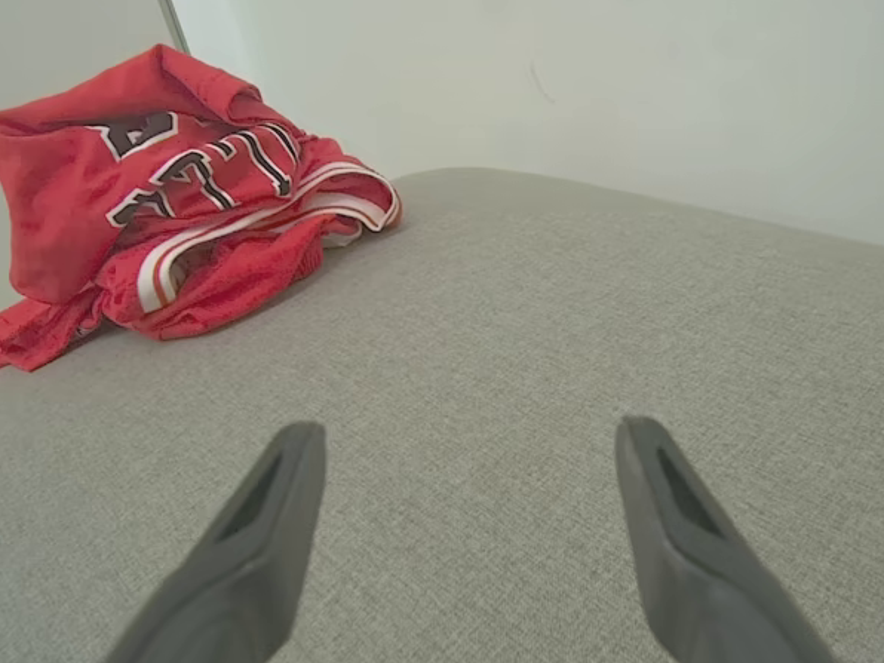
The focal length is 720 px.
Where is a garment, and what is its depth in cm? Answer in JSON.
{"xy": [181, 200], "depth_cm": 37.2}
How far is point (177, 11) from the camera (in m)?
0.954
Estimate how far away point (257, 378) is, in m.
0.340
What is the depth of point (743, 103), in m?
0.548
